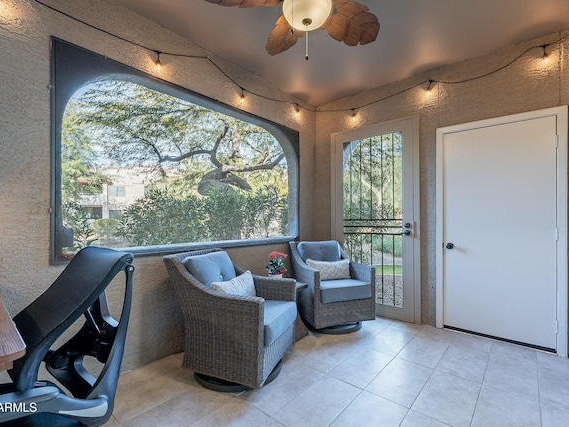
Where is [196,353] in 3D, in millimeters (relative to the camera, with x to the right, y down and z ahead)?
(-634, 1006, 1998)

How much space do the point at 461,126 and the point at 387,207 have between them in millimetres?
1120

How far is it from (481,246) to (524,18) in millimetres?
1969

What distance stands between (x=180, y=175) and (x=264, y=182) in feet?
3.76

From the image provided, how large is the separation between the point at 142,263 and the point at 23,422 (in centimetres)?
136

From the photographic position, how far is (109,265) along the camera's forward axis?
108cm

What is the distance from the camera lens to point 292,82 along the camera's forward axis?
3302 millimetres

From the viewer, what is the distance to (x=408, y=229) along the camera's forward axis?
3144 millimetres

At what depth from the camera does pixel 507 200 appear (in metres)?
2.62

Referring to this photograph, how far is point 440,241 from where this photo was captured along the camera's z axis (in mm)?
2980

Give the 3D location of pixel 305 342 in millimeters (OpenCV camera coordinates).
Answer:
(198, 1219, 2625)

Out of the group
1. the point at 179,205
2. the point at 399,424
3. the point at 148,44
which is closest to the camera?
the point at 399,424

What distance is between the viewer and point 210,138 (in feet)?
10.7

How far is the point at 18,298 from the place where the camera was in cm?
165

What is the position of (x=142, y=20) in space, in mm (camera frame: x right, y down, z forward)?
(-1140, -1550, 2230)

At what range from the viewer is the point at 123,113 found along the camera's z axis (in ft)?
7.99

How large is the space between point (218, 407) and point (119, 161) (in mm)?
2032

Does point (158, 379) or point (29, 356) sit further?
point (158, 379)

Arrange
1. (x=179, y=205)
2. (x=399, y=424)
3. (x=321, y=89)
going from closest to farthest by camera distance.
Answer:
(x=399, y=424) → (x=179, y=205) → (x=321, y=89)

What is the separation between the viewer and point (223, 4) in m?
1.54

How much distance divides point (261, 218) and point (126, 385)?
6.93ft

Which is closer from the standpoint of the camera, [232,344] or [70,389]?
[70,389]
